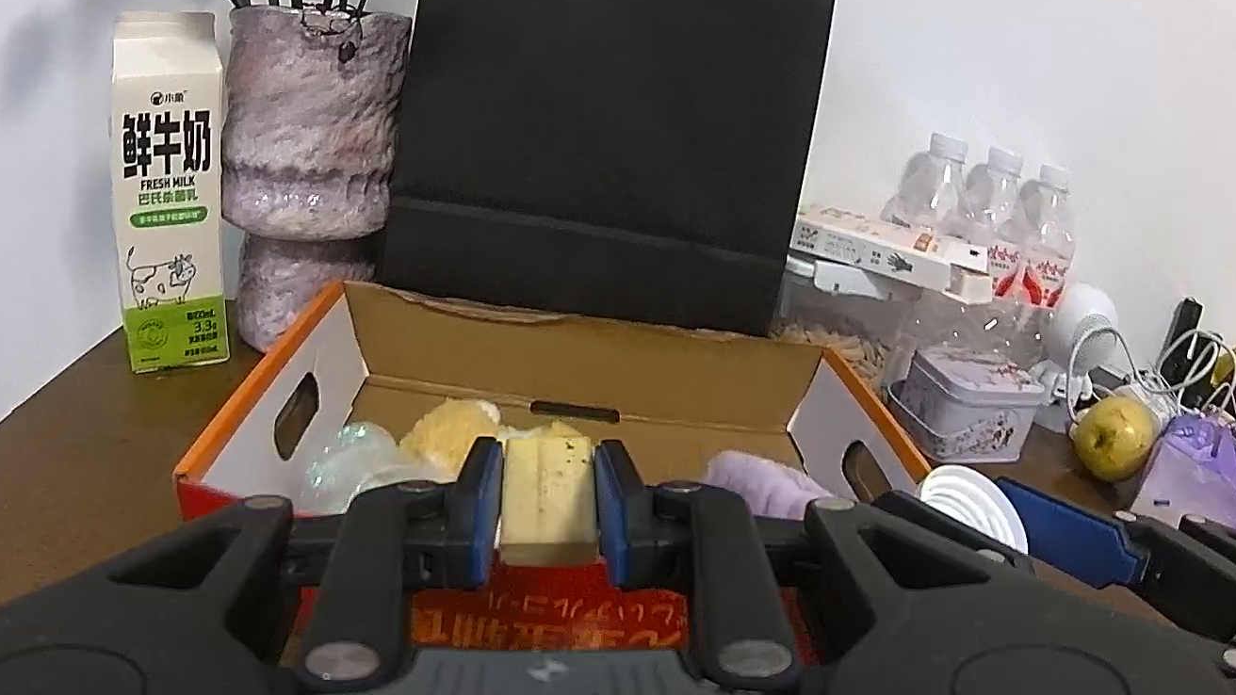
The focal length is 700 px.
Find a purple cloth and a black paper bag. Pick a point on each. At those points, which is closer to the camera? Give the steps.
Purple cloth: pixel (753, 471), depth ≈ 30.7 cm
Black paper bag: pixel (611, 127), depth ≈ 42.3 cm
Depths: 30.7 < 42.3
Closer to the camera: purple cloth
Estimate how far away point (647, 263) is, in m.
0.44
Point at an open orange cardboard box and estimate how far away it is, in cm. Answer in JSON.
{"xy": [244, 410], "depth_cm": 28.8}
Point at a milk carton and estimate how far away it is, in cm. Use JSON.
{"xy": [169, 193], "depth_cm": 39.8}
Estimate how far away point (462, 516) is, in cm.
10.0
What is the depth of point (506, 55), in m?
0.41
